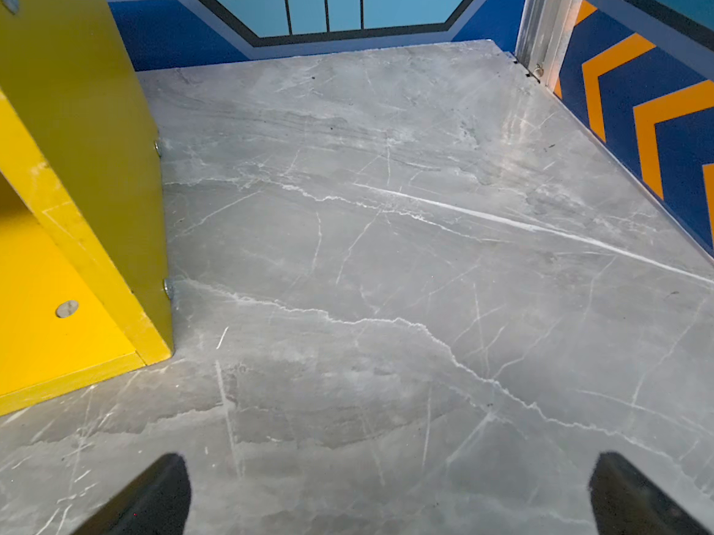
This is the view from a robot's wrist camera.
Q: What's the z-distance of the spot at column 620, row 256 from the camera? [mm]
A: 234 mm.
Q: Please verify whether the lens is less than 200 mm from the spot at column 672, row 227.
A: No.
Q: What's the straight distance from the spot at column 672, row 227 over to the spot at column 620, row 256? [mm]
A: 49 mm.
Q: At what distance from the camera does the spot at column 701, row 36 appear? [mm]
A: 270 mm.
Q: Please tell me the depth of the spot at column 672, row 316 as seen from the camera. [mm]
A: 208 mm.
